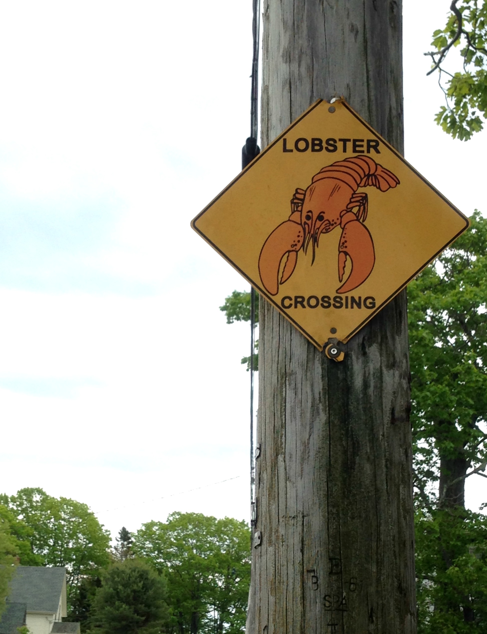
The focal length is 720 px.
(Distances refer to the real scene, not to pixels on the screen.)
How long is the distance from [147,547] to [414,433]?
46.0 meters

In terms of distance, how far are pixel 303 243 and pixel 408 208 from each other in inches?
14.6

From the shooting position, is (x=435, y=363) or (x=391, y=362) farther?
(x=435, y=363)

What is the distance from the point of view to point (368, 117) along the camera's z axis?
245 cm

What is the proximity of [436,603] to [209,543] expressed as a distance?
4378 centimetres

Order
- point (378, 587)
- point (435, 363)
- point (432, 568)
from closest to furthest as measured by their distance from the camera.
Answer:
point (378, 587) → point (432, 568) → point (435, 363)

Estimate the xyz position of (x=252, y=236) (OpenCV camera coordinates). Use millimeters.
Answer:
(31, -266, 2404)

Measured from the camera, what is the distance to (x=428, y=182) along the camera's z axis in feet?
7.94

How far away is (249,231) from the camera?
7.91ft

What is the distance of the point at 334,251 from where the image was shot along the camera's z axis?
2.35 metres

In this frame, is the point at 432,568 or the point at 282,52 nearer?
the point at 282,52

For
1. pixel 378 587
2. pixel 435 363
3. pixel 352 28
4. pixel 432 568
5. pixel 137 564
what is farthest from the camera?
pixel 137 564

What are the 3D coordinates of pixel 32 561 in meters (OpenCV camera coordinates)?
(-20.40, 23.61, 69.94)

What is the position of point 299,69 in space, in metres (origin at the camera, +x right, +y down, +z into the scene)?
(0.19, -0.84, 2.47)

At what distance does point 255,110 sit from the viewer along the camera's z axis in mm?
3209

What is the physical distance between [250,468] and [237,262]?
72 cm

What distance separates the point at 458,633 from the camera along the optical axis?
19188 mm

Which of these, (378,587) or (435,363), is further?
(435,363)

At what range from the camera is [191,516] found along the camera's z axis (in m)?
63.7

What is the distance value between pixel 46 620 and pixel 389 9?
70027 millimetres

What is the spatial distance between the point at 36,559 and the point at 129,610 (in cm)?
1688

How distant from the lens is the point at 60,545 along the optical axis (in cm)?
7175

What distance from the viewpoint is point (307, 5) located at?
2490 mm
